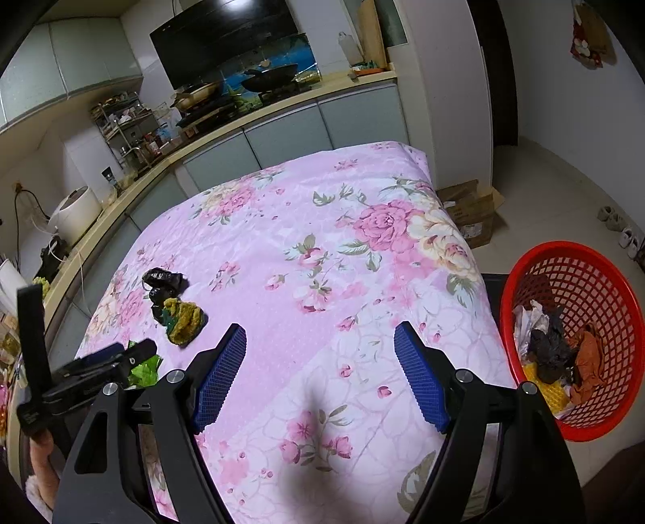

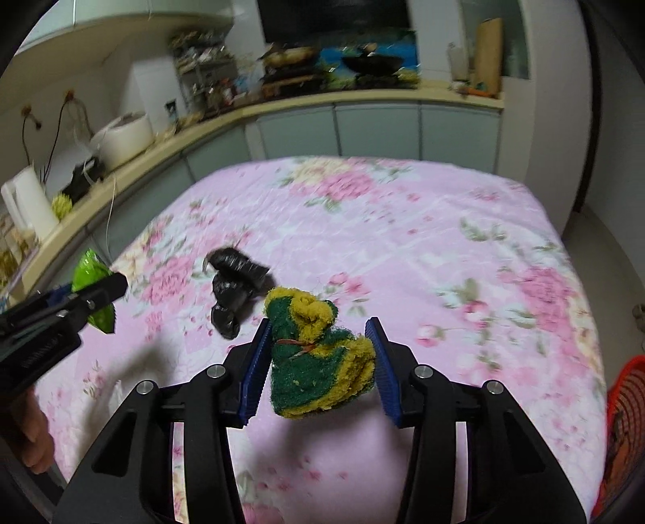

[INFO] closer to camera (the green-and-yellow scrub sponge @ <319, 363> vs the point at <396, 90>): the green-and-yellow scrub sponge @ <319, 363>
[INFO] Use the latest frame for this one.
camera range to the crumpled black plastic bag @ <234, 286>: 19 cm
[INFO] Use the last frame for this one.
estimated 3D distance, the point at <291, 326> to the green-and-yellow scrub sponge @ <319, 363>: 2 cm
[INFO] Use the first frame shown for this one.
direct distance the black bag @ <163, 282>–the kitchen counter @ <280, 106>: 98 cm
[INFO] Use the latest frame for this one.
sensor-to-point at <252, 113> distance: 96 cm
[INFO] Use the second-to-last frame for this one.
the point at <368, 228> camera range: 26 cm
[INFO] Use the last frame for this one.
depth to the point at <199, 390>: 6 cm
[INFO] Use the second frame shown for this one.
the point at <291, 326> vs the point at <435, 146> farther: the point at <435, 146>
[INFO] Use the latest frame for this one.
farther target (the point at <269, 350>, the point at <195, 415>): the point at <269, 350>
